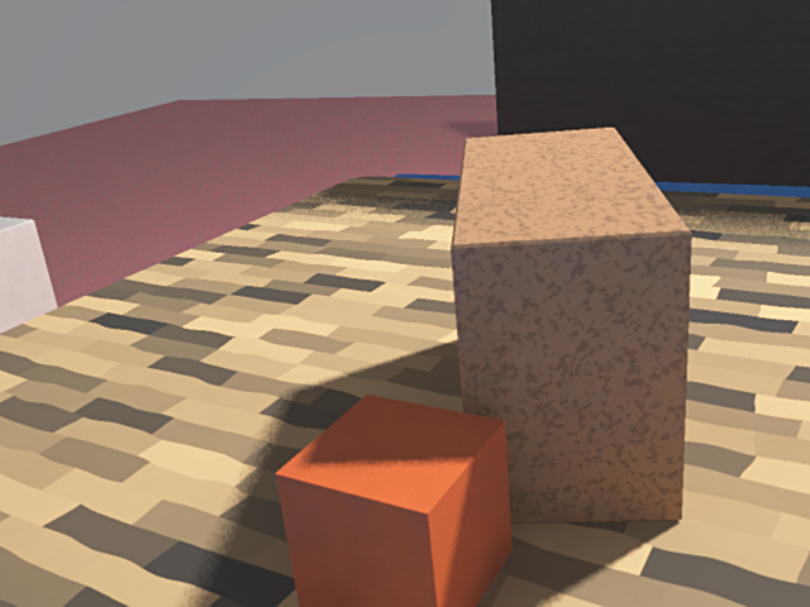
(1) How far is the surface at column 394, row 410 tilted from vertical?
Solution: Around 90°.
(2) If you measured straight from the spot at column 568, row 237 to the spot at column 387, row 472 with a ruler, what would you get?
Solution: Around 7 centimeters.
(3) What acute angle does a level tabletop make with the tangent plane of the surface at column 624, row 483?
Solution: Around 90°.
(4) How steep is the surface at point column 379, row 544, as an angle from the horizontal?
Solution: Around 90°.
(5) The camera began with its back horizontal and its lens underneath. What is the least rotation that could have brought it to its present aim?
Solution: Around 68°.
